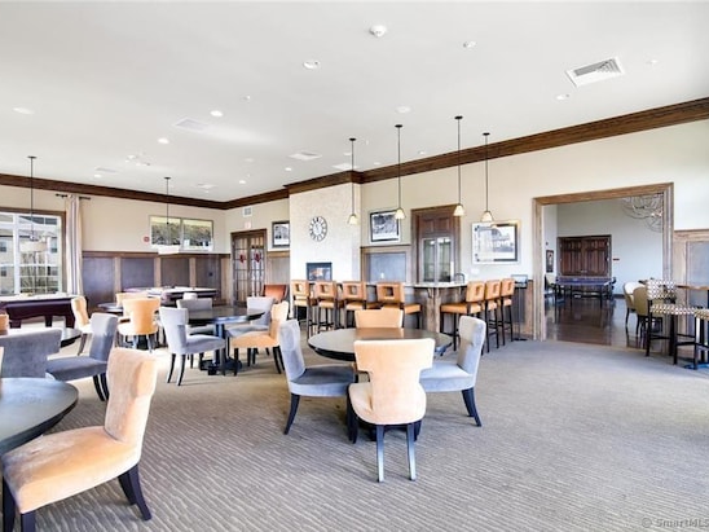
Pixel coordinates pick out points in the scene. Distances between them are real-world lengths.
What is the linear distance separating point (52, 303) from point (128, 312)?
2.33 metres

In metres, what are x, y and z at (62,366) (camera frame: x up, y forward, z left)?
(-0.95, 3.86, 2.74)

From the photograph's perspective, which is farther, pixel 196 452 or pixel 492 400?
pixel 492 400

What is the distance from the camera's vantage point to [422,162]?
862 centimetres

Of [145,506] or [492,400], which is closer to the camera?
[145,506]

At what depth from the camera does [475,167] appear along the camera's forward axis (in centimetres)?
789

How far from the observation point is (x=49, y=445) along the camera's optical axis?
214cm

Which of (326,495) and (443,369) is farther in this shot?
(443,369)

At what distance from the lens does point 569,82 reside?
193 inches

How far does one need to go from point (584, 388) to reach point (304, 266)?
296 inches

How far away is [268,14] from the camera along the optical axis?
3.50m

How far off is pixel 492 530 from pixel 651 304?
16.6 ft

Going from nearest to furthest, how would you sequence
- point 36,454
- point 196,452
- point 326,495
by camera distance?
point 36,454 < point 326,495 < point 196,452

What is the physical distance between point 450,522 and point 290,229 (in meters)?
9.59

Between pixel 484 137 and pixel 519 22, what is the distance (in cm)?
358

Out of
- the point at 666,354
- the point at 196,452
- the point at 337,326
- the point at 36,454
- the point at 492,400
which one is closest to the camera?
the point at 36,454

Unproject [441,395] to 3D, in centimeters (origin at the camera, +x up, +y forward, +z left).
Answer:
(-136, 424, -92)

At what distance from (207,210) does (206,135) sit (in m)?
7.07

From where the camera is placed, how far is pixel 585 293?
15.9 meters

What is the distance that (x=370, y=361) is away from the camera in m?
2.52

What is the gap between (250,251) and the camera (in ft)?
43.0

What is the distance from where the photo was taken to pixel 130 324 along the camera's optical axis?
19.8 feet

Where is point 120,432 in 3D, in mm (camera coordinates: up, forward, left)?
(-896, 2204, 1253)
